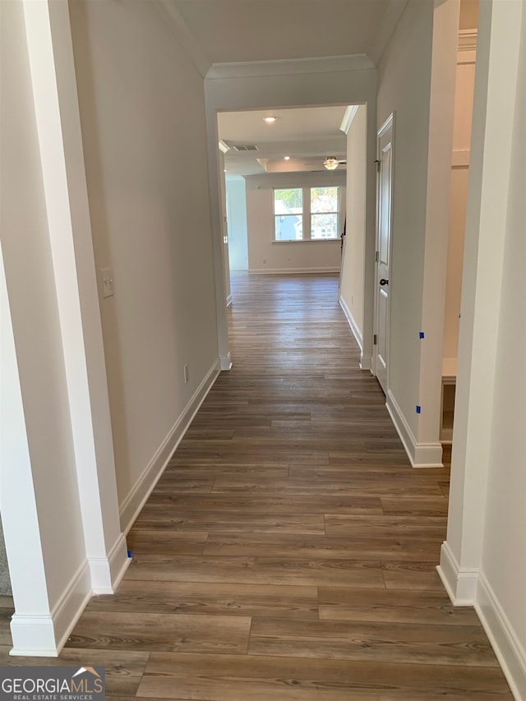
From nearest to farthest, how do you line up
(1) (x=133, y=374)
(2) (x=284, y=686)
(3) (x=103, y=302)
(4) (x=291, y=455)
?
(2) (x=284, y=686) < (3) (x=103, y=302) < (1) (x=133, y=374) < (4) (x=291, y=455)

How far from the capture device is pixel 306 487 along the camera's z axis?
8.87 feet

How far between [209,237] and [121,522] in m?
2.85

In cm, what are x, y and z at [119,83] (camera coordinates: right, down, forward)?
(-67, -125, 235)

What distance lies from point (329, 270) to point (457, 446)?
11.8 metres

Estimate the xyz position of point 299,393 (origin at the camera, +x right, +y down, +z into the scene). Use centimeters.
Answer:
(31, 36, 420)

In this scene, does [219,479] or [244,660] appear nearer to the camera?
[244,660]

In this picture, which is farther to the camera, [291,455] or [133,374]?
[291,455]

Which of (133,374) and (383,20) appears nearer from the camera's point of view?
(133,374)

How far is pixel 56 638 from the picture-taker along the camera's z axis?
66.2 inches

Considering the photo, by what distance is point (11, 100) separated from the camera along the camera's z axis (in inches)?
57.8

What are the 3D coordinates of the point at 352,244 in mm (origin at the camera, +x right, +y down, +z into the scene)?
(1192, -1404, 6613)

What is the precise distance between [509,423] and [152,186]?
2.20 m

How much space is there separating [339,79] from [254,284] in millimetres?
7300

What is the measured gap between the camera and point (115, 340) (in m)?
2.26

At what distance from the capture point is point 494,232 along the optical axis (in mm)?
1580

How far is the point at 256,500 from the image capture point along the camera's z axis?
8.54 ft

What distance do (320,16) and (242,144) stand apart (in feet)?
17.1

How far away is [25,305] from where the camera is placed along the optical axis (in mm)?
1516

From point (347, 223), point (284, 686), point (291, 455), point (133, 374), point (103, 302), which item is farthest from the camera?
point (347, 223)

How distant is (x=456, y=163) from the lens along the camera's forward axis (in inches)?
116

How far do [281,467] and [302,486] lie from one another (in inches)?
10.0

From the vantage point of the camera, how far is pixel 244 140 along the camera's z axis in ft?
26.3
